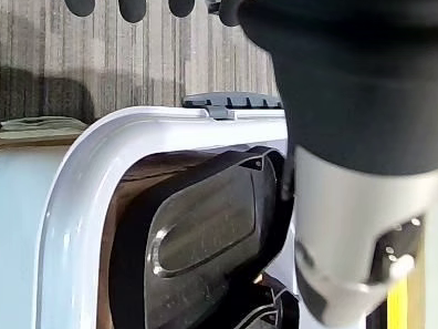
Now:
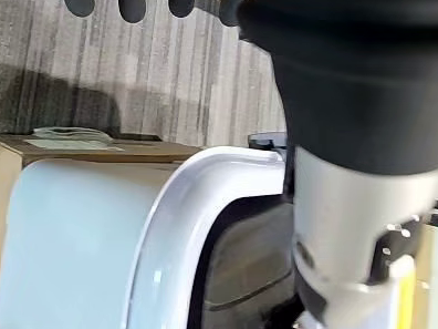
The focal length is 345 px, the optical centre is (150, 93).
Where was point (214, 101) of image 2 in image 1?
[188, 77]
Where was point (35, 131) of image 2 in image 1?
[3, 124]
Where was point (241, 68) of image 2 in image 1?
[214, 41]
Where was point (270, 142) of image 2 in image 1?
[207, 102]
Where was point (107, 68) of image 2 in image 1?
[73, 54]
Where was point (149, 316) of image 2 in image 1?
[56, 280]
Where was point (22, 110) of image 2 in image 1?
out of view
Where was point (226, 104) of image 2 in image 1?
[202, 78]
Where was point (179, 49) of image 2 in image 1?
[147, 27]
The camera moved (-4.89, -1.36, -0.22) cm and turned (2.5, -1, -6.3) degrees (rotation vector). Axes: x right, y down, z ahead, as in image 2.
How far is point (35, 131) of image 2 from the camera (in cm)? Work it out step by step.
Same point in image 1: (3, 124)
Lens distortion: small
Corrected for the turn = (3, 124) rotated by (-2.5, 1, 6.3) degrees = (6, 123)
Parallax in x = 6 - 35 = -29 px
Pixels from centre = 6 - 150 = -144 px
Depth = (focal length * move right - pixels from centre * move ahead) / parallax = (345 * (-4.89) - (-144) * (-0.22)) / (-29) = (-1687.05 - 31.68) / (-29) = -1718.73 / (-29) = 59.3 cm
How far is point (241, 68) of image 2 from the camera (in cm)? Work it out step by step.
Same point in image 1: (214, 41)
Lens distortion: small
Corrected for the turn = (214, 41) rotated by (-2.5, 1, 6.3) degrees = (224, 64)
Parallax in x = 224 - 241 = -17 px
Pixels from centre = 224 - 150 = 74 px
Depth = (focal length * move right - pixels from centre * move ahead) / parallax = (345 * (-4.89) - 74 * (-0.22)) / (-17) = (-1687.05 - (-16.28)) / (-17) = -1670.77 / (-17) = 98.3 cm
